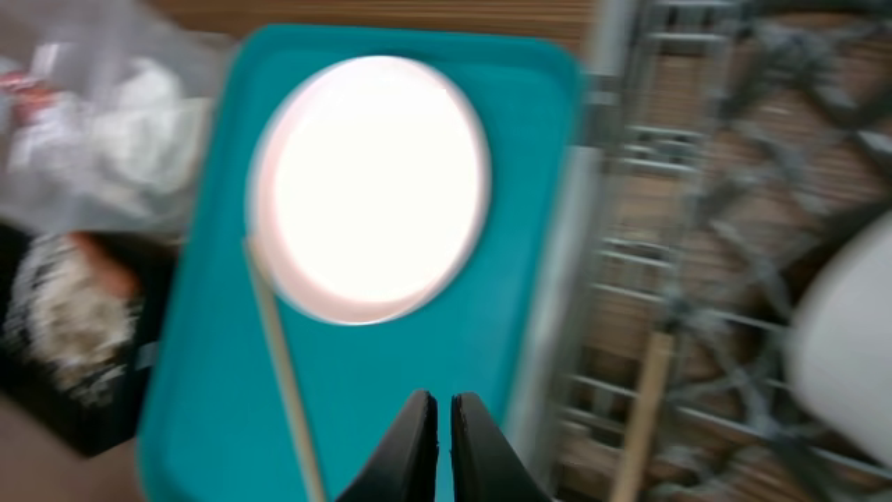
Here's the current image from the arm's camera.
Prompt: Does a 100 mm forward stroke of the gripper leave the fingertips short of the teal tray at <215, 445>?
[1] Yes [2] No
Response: 1

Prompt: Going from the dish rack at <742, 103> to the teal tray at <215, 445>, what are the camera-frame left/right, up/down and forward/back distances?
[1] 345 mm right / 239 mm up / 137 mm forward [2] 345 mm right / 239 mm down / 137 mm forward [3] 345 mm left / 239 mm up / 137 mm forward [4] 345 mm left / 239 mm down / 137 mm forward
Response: 4

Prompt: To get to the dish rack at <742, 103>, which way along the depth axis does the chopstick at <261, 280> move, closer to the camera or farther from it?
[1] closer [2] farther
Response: 1

